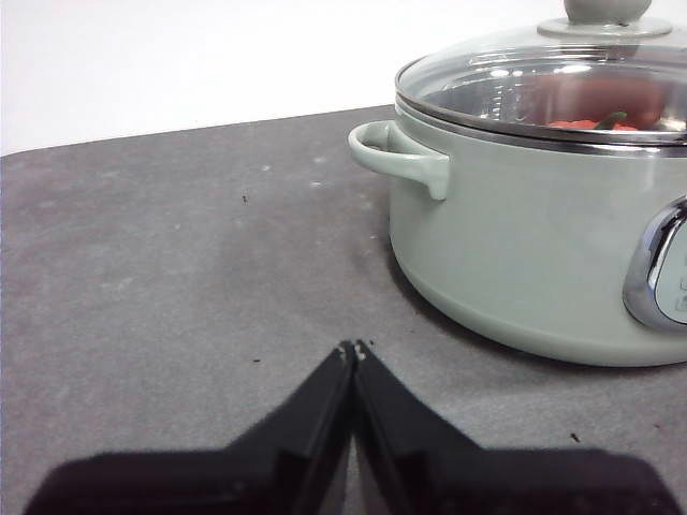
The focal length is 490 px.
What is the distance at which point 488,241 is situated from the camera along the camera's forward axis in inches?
9.78

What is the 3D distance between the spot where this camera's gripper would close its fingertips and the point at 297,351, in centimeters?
18.4

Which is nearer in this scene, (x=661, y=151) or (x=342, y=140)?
(x=661, y=151)

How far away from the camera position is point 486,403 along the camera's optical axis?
0.867 feet

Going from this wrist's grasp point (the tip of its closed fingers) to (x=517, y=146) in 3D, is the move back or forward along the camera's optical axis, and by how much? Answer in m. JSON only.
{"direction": "forward", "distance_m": 0.086}

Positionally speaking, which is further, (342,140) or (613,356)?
(342,140)

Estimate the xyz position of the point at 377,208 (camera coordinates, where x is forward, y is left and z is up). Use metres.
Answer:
(0.473, -0.025, 0.048)

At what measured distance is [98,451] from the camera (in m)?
0.256

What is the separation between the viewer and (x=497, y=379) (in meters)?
0.279

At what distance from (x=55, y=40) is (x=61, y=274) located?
41.7 centimetres

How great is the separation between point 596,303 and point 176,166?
1.715ft

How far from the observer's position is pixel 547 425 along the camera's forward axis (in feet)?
0.820

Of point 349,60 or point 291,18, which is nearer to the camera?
point 291,18

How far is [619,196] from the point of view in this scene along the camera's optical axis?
0.208 metres

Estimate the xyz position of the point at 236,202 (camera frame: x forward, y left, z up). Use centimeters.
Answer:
(51.0, 12.0, 5.8)

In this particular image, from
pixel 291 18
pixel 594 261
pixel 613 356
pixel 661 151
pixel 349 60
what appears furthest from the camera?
pixel 349 60

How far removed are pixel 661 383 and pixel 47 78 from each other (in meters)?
0.779

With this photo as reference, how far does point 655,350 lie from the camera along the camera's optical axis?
24.5 centimetres

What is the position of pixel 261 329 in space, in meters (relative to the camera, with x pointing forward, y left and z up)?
(0.330, 0.061, -0.049)

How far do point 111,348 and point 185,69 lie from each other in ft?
1.693

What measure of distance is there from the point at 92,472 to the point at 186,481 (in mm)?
11

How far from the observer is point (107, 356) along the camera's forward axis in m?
0.318

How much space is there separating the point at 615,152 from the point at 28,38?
0.736 meters

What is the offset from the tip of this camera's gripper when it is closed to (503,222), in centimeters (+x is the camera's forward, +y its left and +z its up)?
(10.5, -7.5, 4.4)

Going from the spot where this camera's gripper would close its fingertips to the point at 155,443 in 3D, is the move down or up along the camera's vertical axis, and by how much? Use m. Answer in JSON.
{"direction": "down", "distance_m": 0.071}

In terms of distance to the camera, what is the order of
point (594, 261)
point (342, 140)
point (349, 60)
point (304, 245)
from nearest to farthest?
1. point (594, 261)
2. point (304, 245)
3. point (342, 140)
4. point (349, 60)

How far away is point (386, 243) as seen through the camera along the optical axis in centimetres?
41.7
